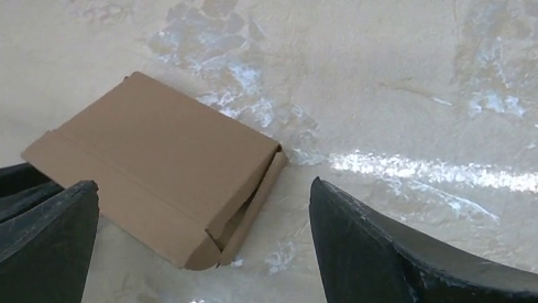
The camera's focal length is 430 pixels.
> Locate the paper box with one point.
column 158, row 155
